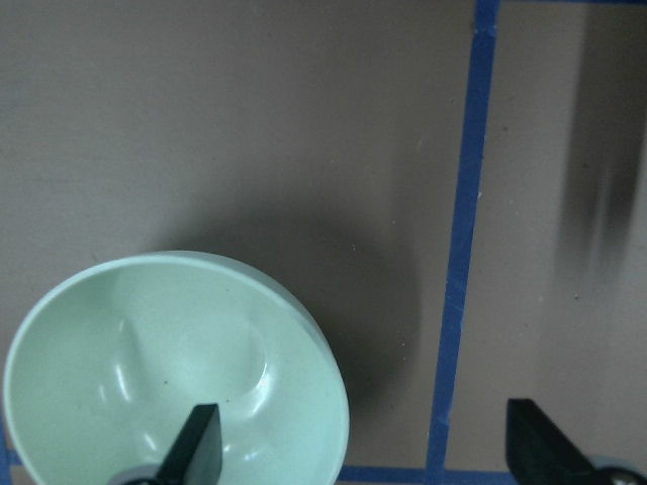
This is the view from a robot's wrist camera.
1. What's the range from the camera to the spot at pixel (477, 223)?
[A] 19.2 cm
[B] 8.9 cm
[A]
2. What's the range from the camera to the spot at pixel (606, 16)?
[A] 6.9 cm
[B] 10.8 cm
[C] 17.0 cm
[C]
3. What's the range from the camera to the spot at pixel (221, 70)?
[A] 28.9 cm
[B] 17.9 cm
[B]
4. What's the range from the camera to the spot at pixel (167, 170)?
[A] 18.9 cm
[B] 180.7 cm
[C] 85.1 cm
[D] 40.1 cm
[A]
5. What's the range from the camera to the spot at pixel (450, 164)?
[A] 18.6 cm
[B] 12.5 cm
[A]
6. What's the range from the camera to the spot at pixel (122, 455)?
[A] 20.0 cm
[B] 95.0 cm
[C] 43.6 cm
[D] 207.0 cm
[A]
